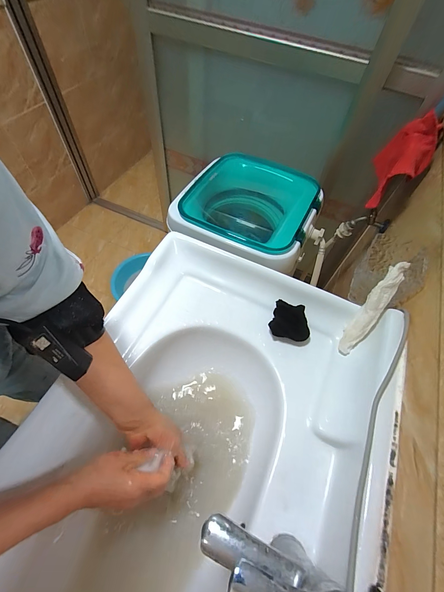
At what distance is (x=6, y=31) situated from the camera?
3.313 feet

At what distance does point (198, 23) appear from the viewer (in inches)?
33.27

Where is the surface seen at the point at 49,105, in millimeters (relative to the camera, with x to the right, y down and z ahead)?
(-784, -866, 1210)

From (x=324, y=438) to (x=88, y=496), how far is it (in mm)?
342

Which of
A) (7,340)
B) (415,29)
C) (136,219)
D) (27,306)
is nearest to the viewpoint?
(27,306)

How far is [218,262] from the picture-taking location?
56.1 cm

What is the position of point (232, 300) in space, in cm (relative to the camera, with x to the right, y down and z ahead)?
(2.2, 1.0, 54.8)

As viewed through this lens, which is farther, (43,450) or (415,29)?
(415,29)

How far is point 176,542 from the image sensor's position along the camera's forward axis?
0.41 metres

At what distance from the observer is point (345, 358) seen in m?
0.49

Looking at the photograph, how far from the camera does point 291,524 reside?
1.188ft

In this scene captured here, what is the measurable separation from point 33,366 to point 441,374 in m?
0.74

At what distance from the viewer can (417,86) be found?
825 mm

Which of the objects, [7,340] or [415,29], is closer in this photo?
[7,340]

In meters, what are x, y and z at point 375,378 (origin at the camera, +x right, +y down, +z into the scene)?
(0.266, 0.143, 0.459)

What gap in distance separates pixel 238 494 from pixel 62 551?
26.1 cm

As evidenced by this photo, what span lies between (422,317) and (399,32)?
74.8 cm

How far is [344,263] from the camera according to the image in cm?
113.5

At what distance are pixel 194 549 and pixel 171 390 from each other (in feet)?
0.79

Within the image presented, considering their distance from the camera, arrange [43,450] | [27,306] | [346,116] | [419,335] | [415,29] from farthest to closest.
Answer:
[346,116], [415,29], [419,335], [43,450], [27,306]

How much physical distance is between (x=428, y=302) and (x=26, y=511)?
60.6cm

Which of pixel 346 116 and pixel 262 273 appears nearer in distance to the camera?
pixel 262 273

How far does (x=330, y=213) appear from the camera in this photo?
1.17m
